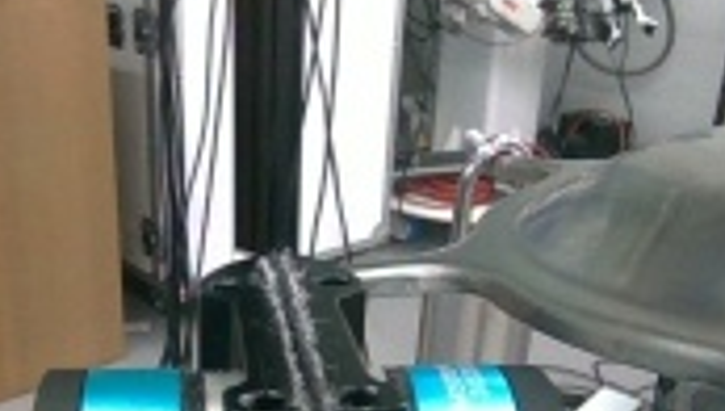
nearer the camera? the surface at (x=140, y=325) or the surface at (x=525, y=77)
the surface at (x=140, y=325)
What distance is the surface at (x=567, y=148) from the camera at? Report lengths in metres. No need to be exact.
3.2 m
Give me the range from the camera to the surface at (x=484, y=44). Report lengths in metres. No need to be exact.
3.0 m
From this vantage point, how far off is the surface at (x=664, y=90)? Report lengths in metres. No need to be exact.
3.2 m
Using depth, how far is the surface at (x=358, y=220) from the surface at (x=383, y=56)? Report lengths in metres. No need to be exact.
0.5 m
How far is the surface at (x=358, y=220) from where the picture was taken? Report lengths in metres. No need to be exact.
2.7 m
distance from the surface at (x=567, y=148) to the surface at (x=525, y=77)? Report lengths in metres. No need to be exact.
0.3 m
